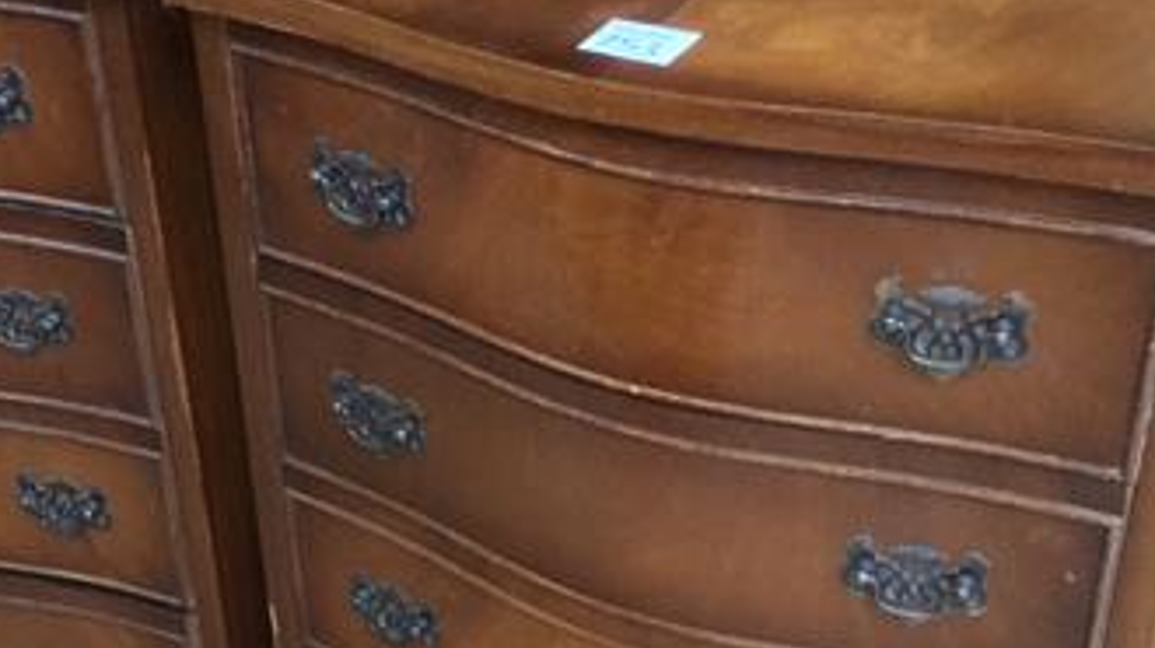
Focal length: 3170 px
**What depth would a depth sensor at the camera report for the ornate metal drawer pull at pixel (950, 327)?**
approx. 4.2 feet

**Estimate depth: the spot at (1118, 387).**
approx. 4.2 feet

**Say the depth of the drawer at pixel (715, 271).**
approx. 4.4 feet

**The spot at (999, 22) is how far from the camera?**
approx. 4.3 feet

